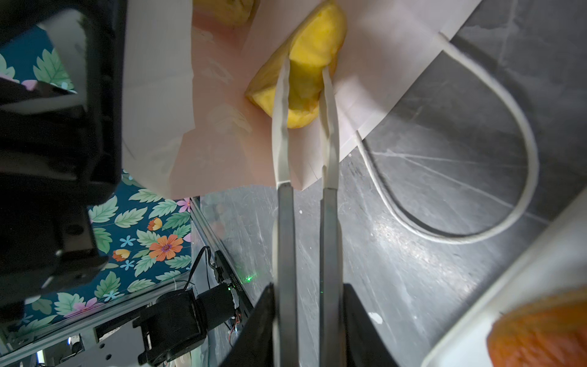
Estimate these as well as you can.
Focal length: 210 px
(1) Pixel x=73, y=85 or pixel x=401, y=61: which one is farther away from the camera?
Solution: pixel x=401, y=61
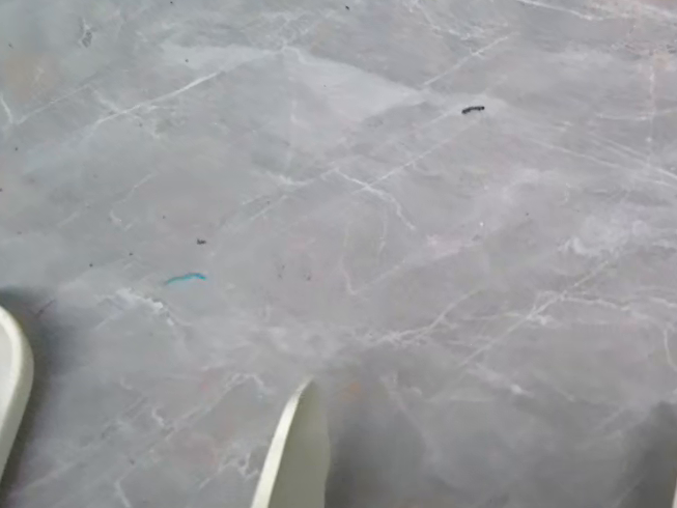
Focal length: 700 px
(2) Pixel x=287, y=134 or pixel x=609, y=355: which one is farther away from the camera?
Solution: pixel x=287, y=134
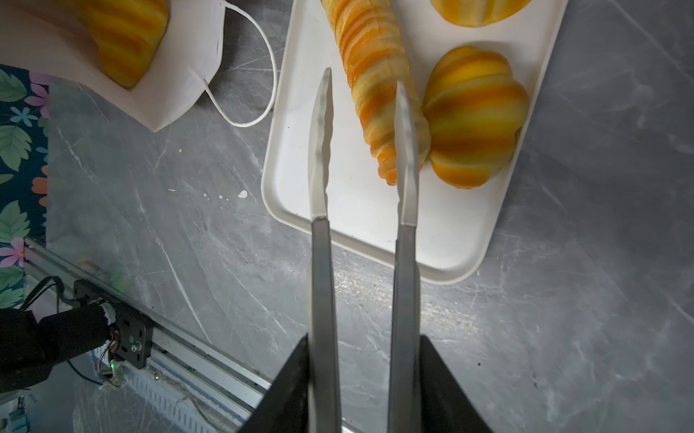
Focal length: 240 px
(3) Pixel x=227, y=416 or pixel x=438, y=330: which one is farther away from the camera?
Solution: pixel x=227, y=416
